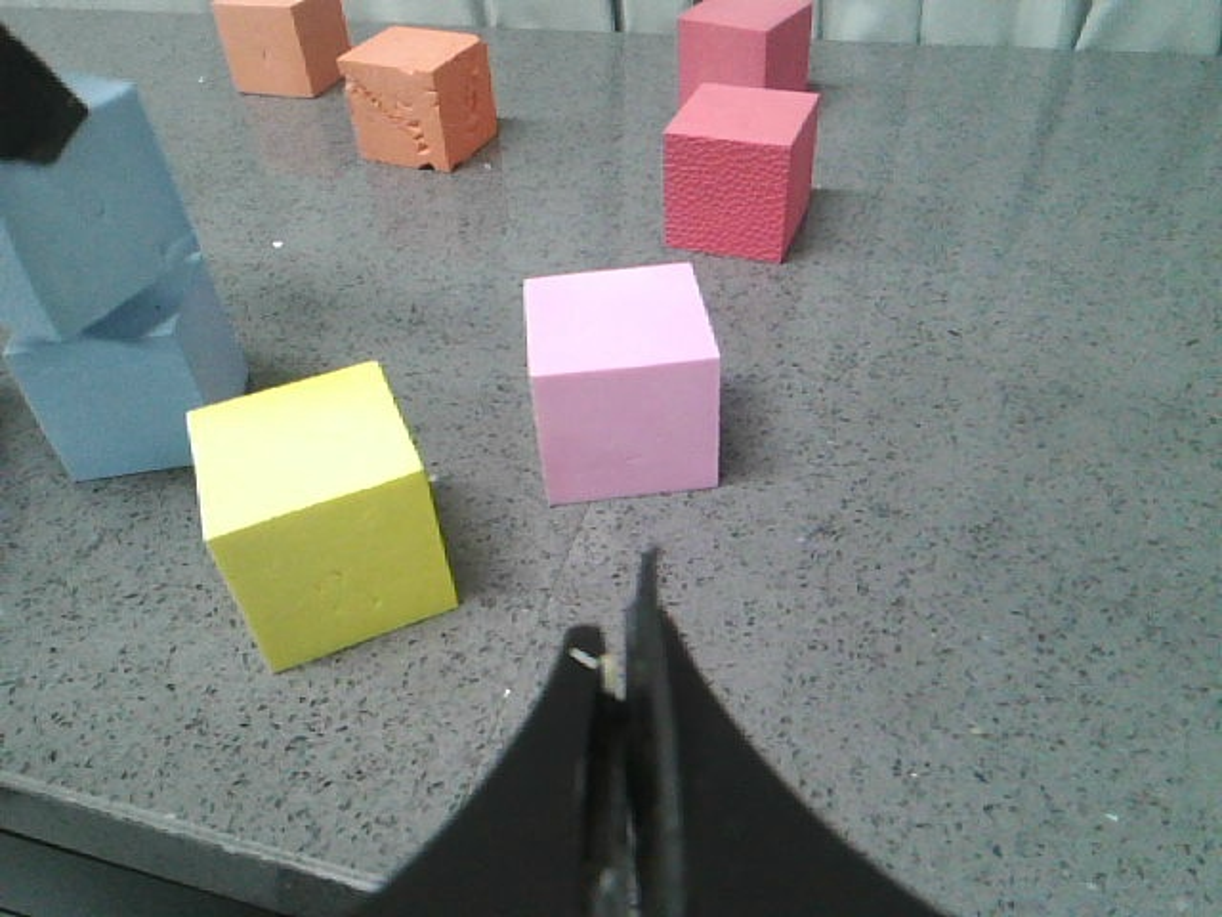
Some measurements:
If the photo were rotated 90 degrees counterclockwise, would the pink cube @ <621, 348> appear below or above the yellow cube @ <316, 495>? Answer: above
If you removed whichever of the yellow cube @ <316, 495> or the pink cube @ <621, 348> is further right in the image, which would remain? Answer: the yellow cube
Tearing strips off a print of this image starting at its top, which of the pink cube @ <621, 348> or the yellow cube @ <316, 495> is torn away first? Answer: the pink cube
